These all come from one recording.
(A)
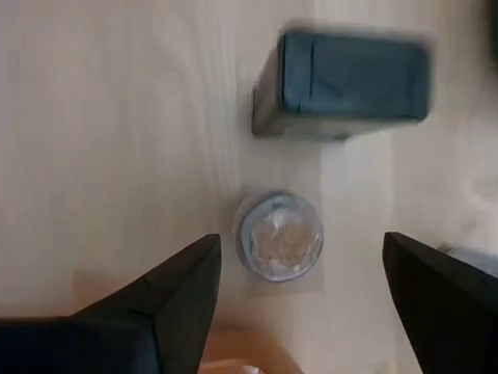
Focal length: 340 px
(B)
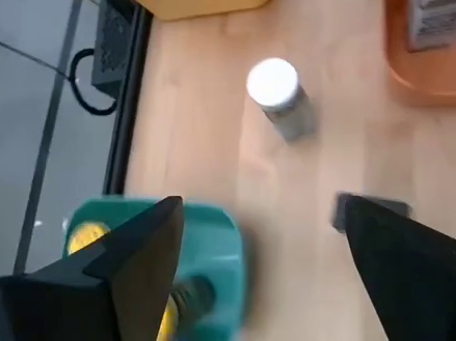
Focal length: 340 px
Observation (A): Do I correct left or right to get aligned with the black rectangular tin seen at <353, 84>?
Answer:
Right, I think.
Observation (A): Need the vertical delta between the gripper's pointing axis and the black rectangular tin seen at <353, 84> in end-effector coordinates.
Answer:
Moving 0.049 m up aligns it.
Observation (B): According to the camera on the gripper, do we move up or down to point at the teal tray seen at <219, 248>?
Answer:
I'd say down.
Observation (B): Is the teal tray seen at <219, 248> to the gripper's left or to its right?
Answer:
It's left for the teal tray seen at <219, 248>.
